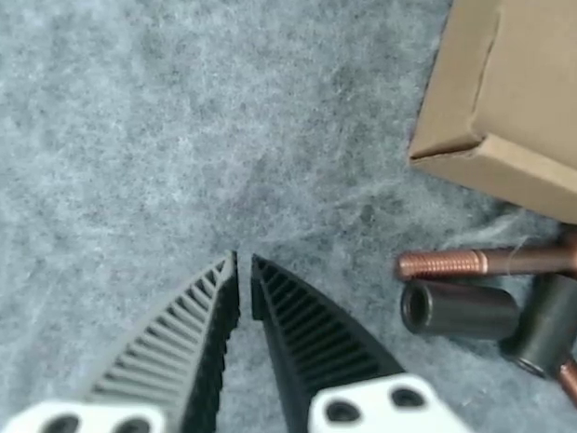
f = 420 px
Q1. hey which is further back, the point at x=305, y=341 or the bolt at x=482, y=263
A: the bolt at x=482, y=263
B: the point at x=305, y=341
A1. A

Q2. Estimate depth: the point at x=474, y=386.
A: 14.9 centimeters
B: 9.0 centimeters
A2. A

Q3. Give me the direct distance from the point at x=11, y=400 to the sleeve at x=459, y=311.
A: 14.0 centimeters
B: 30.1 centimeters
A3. A

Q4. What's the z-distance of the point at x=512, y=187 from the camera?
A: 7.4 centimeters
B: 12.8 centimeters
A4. B

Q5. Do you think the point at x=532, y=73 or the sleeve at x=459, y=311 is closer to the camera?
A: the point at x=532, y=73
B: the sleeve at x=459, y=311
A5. B

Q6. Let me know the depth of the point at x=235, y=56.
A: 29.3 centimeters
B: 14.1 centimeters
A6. B

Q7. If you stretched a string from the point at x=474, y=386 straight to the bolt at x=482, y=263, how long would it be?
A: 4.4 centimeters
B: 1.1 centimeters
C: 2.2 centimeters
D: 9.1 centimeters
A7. A

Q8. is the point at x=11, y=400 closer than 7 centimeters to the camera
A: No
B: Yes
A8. A

